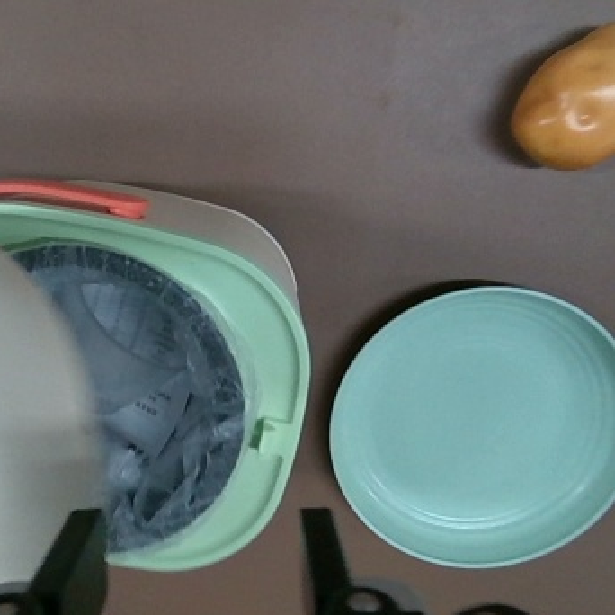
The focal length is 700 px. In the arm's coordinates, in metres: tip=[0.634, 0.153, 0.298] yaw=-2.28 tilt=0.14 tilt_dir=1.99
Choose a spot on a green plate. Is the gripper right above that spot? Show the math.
Green plate: at (488, 416)
Spot straight below the gripper: (246, 340)
Error right in the picture ≈ 0.147 m
Error up in the picture ≈ -0.113 m
Picture right, in the arm's axes = (cos(yaw), sin(yaw)) = (cos(-2.28), sin(-2.28)) = (-0.651, -0.759)
Picture up, in the arm's axes = (-sin(yaw), cos(yaw)) = (0.759, -0.651)
Move = error right × picture right + error up × picture up = 0.147 × (-0.651, -0.759) + (-0.113) × (0.759, -0.651) = (-0.181, -0.038) m
Goal = tip + move = (0.634, 0.153) + (-0.181, -0.038) = (0.453, 0.115) m
Length of the move = √((-0.181)² + (-0.038)²) = 0.185 m
Lined up (within 0.02 m)? 0.185 ≥ 0.02, so no
